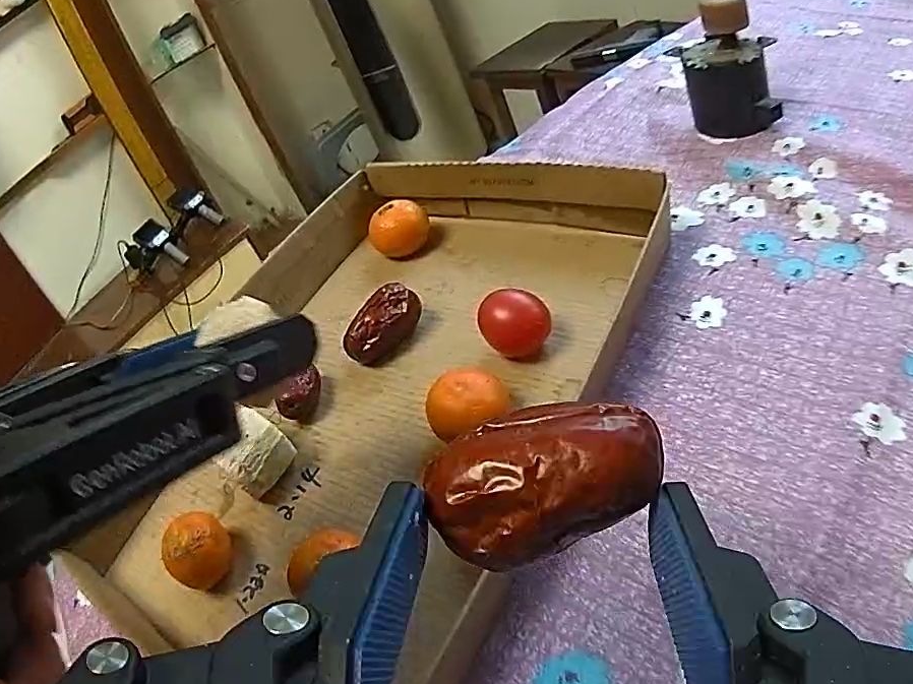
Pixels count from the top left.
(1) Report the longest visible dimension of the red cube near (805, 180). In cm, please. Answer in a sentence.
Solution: This image doesn't seem to have a red cube in it.
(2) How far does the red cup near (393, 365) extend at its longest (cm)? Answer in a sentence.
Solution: I can't spot any red cup.
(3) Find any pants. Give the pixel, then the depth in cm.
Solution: I can't tell, because I don't see any pants.
